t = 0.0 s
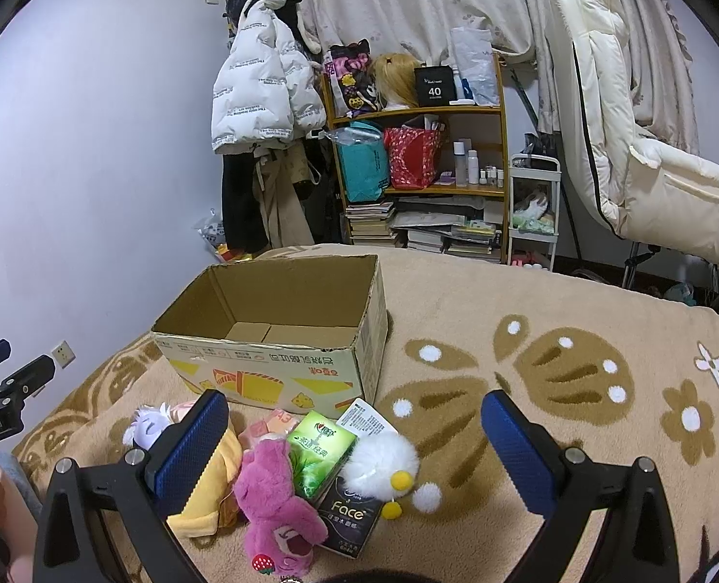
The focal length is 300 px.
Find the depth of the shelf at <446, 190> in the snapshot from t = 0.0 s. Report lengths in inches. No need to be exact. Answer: 42in
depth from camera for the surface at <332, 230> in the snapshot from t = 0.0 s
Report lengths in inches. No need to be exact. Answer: 54in
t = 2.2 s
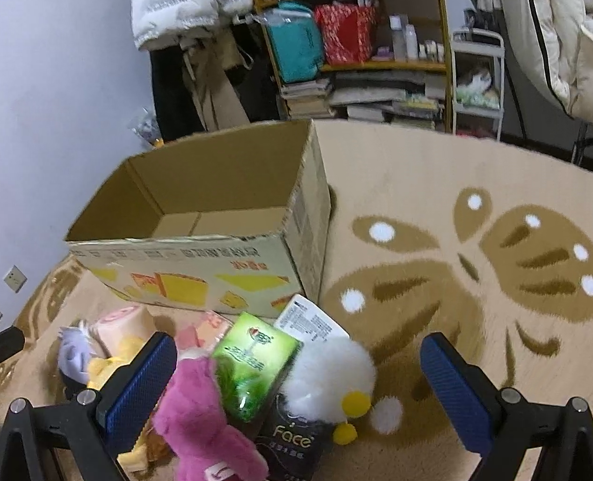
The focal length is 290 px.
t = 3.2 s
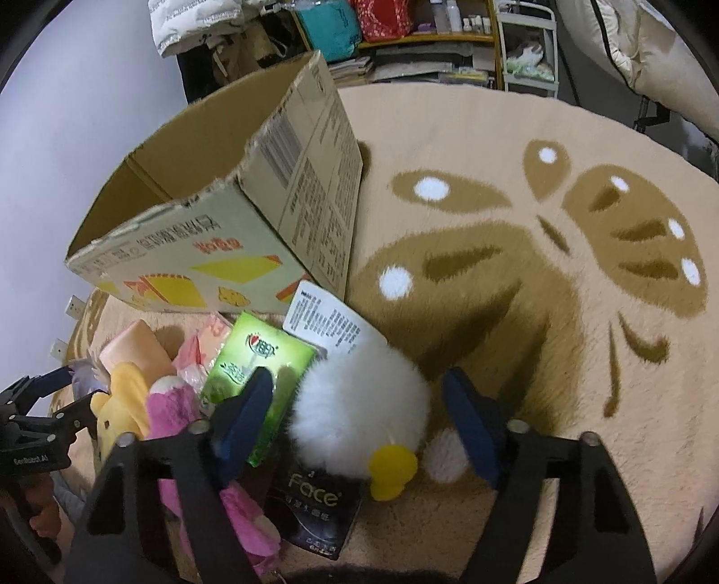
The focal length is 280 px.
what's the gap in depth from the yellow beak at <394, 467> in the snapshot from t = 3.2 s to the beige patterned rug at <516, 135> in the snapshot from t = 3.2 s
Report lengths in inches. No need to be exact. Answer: 5in
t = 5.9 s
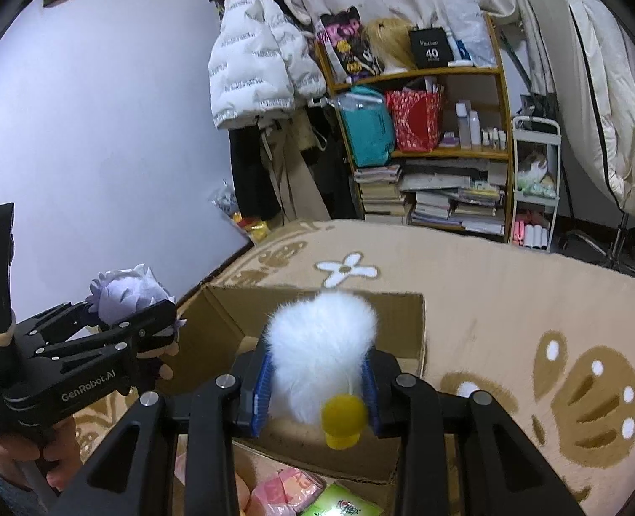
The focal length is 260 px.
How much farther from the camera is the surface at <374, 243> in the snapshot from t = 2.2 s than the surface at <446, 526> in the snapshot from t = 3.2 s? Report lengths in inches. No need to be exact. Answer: 7in
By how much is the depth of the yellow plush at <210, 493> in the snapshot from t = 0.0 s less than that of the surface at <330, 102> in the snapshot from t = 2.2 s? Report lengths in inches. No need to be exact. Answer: 36in
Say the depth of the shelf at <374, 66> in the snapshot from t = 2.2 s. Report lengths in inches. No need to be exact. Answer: 36in
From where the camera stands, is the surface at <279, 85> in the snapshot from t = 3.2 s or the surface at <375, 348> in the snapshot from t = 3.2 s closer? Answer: the surface at <375, 348> in the snapshot from t = 3.2 s
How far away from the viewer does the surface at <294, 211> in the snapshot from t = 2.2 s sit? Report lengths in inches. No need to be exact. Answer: 7in
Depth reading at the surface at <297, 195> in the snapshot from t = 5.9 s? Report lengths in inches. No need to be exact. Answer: 47in
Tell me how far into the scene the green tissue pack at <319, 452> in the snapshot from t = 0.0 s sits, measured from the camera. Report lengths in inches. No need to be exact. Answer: 9in
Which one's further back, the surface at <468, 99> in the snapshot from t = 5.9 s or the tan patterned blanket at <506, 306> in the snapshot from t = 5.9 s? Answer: the surface at <468, 99> in the snapshot from t = 5.9 s
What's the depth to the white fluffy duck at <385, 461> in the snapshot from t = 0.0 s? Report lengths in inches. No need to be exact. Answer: 8in
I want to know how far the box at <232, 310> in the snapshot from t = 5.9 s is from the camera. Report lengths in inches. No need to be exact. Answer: 12in
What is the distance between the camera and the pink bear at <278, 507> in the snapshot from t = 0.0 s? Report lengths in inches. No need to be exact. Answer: 7in
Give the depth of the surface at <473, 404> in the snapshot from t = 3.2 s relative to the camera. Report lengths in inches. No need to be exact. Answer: 3in
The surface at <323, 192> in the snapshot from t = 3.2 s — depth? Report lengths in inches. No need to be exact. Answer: 5in
